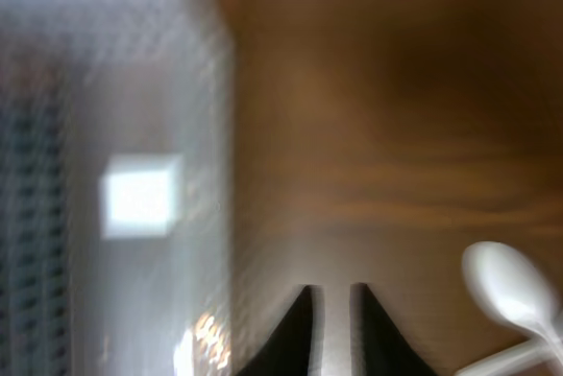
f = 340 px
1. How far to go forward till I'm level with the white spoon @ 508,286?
approx. 0.115 meters
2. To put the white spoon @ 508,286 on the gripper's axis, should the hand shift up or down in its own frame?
down
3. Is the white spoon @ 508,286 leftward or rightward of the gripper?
right
